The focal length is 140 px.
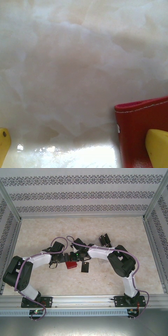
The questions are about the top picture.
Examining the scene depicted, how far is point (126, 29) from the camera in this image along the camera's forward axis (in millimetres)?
100

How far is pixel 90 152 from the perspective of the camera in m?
0.103

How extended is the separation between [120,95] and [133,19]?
0.056 metres

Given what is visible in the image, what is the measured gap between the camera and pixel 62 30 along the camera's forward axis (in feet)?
0.300

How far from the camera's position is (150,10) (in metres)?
0.102

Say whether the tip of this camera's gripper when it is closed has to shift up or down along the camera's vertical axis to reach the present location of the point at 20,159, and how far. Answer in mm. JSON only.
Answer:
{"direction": "down", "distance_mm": 18}

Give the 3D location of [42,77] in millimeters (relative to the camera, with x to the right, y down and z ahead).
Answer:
(-28, -4, 92)

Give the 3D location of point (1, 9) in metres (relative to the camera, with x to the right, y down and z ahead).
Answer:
(-0.052, -0.047, 0.083)

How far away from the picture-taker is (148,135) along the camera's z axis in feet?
0.307

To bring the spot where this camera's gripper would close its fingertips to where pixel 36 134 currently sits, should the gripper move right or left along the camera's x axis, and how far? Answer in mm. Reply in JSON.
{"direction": "left", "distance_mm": 29}

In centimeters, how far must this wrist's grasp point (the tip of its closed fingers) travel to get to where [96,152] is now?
2.4

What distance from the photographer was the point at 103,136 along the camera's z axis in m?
0.104

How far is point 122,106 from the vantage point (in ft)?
0.327

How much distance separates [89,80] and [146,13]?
0.064m

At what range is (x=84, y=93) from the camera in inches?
3.86

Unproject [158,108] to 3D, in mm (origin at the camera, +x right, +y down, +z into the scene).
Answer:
(50, 16, 95)

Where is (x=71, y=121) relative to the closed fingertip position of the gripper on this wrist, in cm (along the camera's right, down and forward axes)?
(-0.5, -0.8, 0.5)

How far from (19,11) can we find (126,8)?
0.237 ft

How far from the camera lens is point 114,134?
0.346 feet

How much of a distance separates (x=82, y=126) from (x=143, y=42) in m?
0.076

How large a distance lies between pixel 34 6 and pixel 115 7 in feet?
0.181

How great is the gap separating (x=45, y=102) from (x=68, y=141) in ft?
0.108
